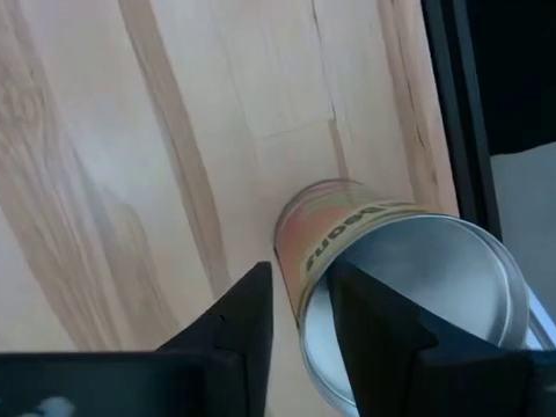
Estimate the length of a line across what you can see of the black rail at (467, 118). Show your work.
Actual size ≈ 2.0 cm
Edges: (445, 122), (482, 116)
Size in the image = sqrt((482 - 445)^2 + (122 - 116)^2) = 37 px
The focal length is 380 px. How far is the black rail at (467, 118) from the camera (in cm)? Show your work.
Depth = focal length * actual size / size in the image = 380 * 2.0 / 37 = 20.5 cm
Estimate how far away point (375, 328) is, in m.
0.072
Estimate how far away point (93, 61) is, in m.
0.183
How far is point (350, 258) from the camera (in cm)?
10.7
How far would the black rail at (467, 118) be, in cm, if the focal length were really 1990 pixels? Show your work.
Depth = focal length * actual size / size in the image = 1990 * 2.0 / 37 = 107.6 cm
